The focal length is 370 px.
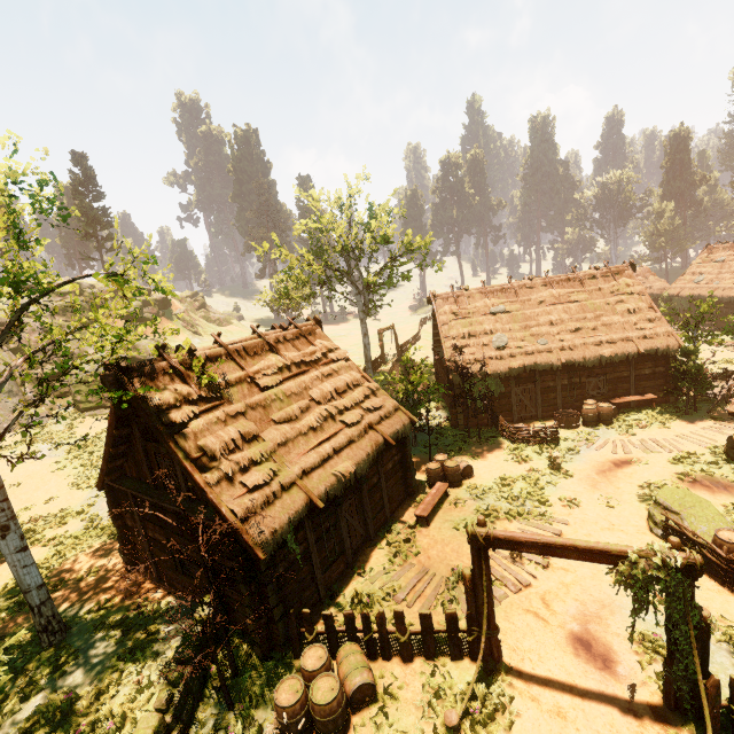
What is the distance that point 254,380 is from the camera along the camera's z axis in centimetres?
1242

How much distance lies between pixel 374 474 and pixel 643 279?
149ft

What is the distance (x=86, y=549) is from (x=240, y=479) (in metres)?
11.6

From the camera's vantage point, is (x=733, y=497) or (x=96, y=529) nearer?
(x=733, y=497)

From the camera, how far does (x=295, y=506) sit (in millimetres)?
9891

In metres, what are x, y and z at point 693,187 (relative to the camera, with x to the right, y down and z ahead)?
(56.26, -30.95, 63.28)

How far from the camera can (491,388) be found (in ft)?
69.6

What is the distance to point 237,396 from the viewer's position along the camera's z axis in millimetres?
11727

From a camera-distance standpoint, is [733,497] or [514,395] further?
[514,395]

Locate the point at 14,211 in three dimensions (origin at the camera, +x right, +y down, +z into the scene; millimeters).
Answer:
(-8678, -3824, 9031)

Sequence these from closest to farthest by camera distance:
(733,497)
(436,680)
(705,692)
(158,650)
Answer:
(705,692) < (436,680) < (158,650) < (733,497)

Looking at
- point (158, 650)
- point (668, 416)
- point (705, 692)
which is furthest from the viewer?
point (668, 416)

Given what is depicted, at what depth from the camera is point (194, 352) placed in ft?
38.4

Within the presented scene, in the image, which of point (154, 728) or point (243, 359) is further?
point (243, 359)

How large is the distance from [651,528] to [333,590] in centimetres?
1033

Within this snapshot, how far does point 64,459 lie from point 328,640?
24.1 m

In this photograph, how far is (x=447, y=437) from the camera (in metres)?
21.0

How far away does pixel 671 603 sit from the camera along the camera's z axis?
661cm

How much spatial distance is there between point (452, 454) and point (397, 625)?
1090 centimetres

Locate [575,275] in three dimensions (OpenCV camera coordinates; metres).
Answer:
(13.06, -5.72, 23.03)

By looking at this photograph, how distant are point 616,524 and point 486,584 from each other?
723 cm

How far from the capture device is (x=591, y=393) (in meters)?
21.0

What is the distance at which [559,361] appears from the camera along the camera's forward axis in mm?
20312
